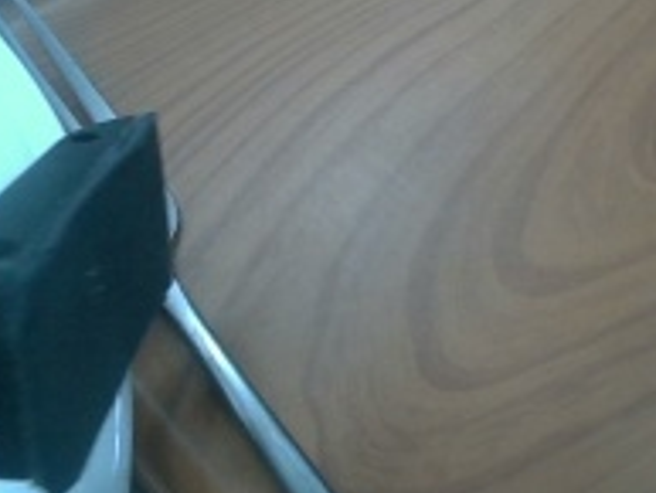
**Question:** How far does point (x=76, y=56) lie from the point of view of this shot?
A) 0.04 m B) 0.10 m C) 0.07 m D) 0.16 m
**Answer:** D

**Question:** please estimate depth for point (x=202, y=443)
A) 0.14 m B) 0.22 m
**Answer:** A

**Question:** Which one is closer to the lens, point (x=263, y=253) or point (x=28, y=202), in this image?
A) point (x=263, y=253) B) point (x=28, y=202)
**Answer:** B

**Question:** How far is point (x=467, y=32) from me, looking through this camera?
A) 0.25 m B) 0.12 m C) 0.08 m D) 0.17 m
**Answer:** D

